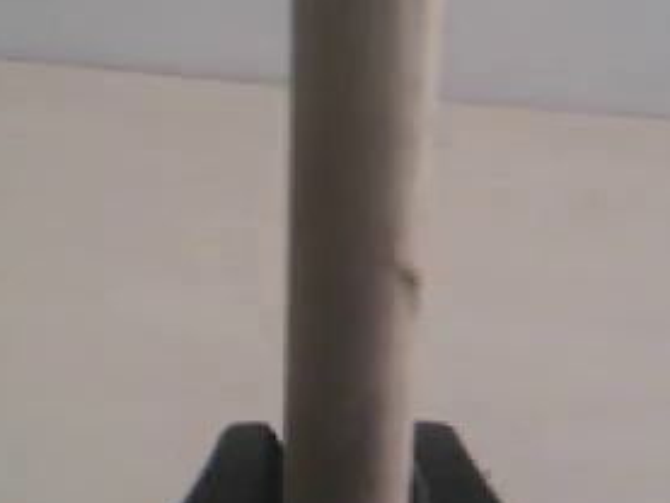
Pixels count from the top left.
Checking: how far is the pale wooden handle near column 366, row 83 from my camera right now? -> 7.7 cm
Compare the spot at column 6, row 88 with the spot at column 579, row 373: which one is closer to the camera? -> The spot at column 579, row 373
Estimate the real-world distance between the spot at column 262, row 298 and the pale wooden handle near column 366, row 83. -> 34.5 cm
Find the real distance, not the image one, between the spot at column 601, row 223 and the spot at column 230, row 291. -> 16.2 cm
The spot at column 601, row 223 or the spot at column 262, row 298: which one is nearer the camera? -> The spot at column 262, row 298
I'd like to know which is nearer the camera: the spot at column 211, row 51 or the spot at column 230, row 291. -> The spot at column 230, row 291
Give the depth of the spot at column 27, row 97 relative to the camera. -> 51.0 cm
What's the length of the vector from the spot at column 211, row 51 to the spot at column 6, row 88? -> 9.2 cm
